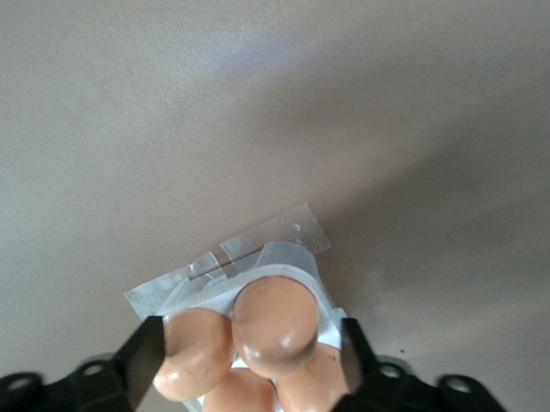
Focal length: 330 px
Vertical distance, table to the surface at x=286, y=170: 0.000 metres.
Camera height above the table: 0.172 metres.
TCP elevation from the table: 0.038 metres.
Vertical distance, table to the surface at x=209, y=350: 0.052 metres.
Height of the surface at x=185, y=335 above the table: 0.050 metres.
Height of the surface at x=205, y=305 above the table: 0.037 metres.
